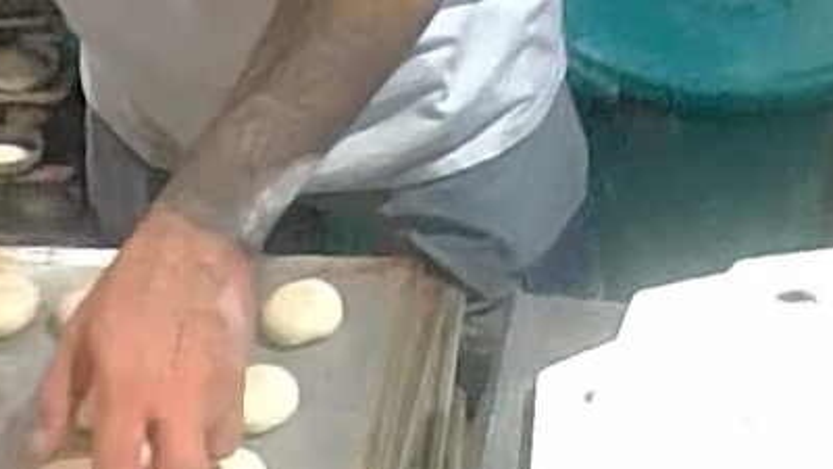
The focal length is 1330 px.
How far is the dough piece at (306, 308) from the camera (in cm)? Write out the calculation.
Opposite edges: (260, 312), (344, 312)
Real size ≈ 5.3 cm
Size in pixels = 344 - 260 = 84 px
Depth = focal length × real size / size in pixels = 1330 × 5.3 / 84 = 83.9 cm
